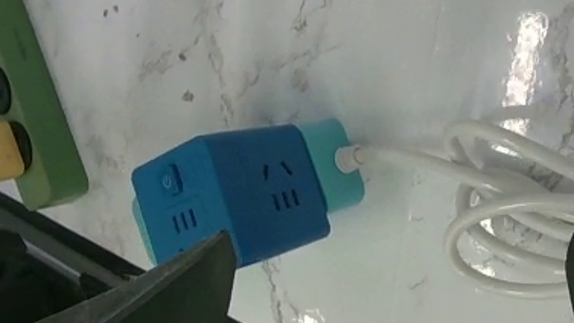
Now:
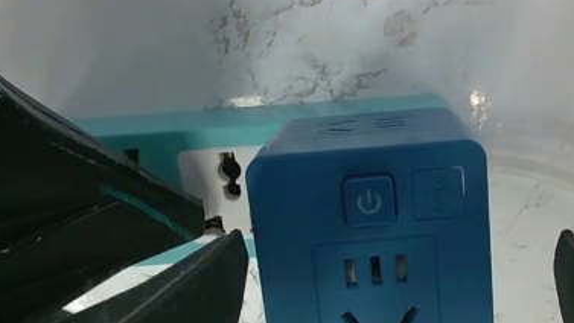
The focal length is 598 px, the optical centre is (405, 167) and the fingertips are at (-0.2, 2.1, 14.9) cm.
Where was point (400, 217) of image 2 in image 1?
[184, 187]
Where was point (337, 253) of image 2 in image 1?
[168, 214]
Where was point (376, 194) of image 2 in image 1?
[168, 176]
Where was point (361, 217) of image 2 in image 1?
[167, 190]
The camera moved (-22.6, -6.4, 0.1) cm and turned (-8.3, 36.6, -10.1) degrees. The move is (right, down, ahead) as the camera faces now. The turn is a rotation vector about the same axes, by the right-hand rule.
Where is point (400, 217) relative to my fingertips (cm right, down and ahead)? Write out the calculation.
Match in image 1: (184, 187)
Lens distortion: small
Without the rotation = (184, 187) rotated by (8.3, -36.6, 10.1) degrees = (-510, -41)
Shift in x = -510 - 400 = -910 px
Pixels from centre = -510 - 405 = -915 px
Depth = (focal length * move right - pixels from centre * move ahead) / shift = (598 * (-22.6) - (-915) * 0.1) / (-910) = (-13514.8 - (-91.5)) / (-910) = -13423.3 / (-910) = 14.8 cm
Right of the camera = (x - centre x) * depth / focal length = (400 - 405) * 14.8 / 598 = -0.1 cm
Down from the camera = (y - centre y) * depth / focal length = (217 - 167) * 14.8 / 598 = 1.2 cm
Offset = (right, down, depth) - fingertips = (-0.1, 1.2, 14.8) - (-0.2, 2.1, 14.9) = (0.1, -0.9, -0.1) cm
Between the fingers? maybe
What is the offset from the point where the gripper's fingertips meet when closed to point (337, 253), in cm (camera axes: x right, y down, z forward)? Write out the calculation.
Match in image 1: (168, 214)
Lens distortion: small
Without the rotation = (168, 214) rotated by (8.3, -36.6, 10.1) degrees = (-563, -2)
Shift in x = -563 - 337 = -900 px
Pixels from centre = -563 - 405 = -968 px
Depth = (focal length * move right - pixels from centre * move ahead) / shift = (598 * (-22.6) - (-968) * 0.1) / (-900) = (-13514.8 - (-96.8)) / (-900) = -13418 / (-900) = 14.9 cm
Right of the camera = (x - centre x) * depth / focal length = (337 - 405) * 14.9 / 598 = -1.7 cm
Down from the camera = (y - centre y) * depth / focal length = (253 - 167) * 14.9 / 598 = 2.1 cm
Offset = (right, down, depth) - fingertips = (-1.7, 2.1, 14.9) - (-0.2, 2.1, 14.9) = (-1.5, 0.0, 0.0) cm
Between the fingers? yes
